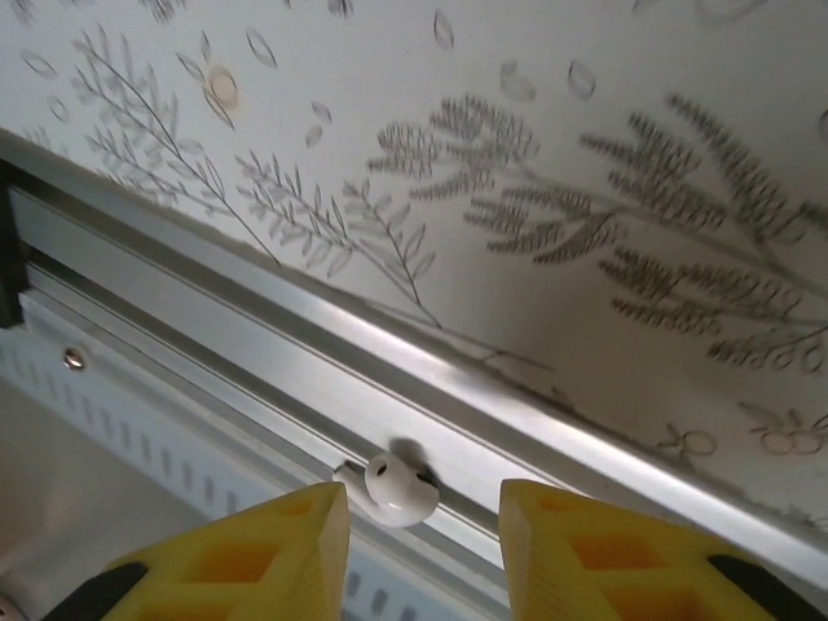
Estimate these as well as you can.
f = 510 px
How far off are the gripper fingertips from the ribbed aluminium rail at [220, 291]? [inches] Round it. Don't use digits.
Three inches
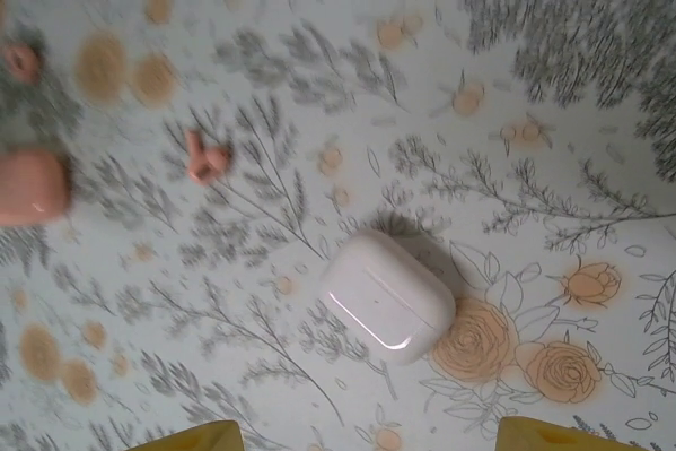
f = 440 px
How far off are the gripper fingertips from the white pebble-like case at [387, 296]? [inches] Round it. Don't use digits.
Four inches
